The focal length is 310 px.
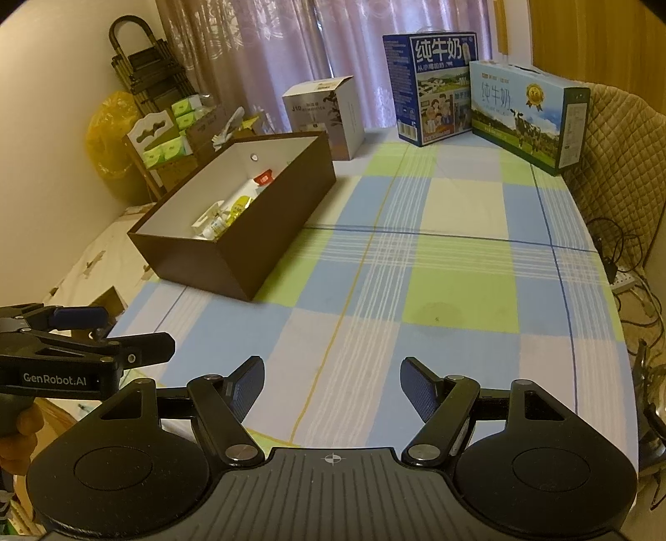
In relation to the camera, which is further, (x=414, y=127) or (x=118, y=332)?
(x=414, y=127)

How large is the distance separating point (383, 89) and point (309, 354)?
5.119ft

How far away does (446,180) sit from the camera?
557mm

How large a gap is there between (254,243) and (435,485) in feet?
1.360

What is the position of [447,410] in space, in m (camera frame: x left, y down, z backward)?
(-0.031, 0.032, -0.074)

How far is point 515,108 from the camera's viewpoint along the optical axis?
0.501m

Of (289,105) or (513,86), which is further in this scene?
(289,105)

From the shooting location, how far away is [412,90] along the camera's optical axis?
0.570m

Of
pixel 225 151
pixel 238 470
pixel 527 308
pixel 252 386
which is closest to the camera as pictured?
pixel 238 470

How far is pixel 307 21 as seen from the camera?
1154mm

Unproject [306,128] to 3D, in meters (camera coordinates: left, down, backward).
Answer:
(0.060, -0.366, -0.647)

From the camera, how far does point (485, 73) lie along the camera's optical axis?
1.701 feet

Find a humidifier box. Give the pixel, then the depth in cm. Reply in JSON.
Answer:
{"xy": [321, 117], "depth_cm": 61.1}

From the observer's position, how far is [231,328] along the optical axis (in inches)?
16.47

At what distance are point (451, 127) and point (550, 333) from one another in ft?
1.903

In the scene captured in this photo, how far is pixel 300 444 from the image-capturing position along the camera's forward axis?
29.1 centimetres

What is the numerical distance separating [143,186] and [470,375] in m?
1.873

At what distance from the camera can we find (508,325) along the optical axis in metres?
0.330
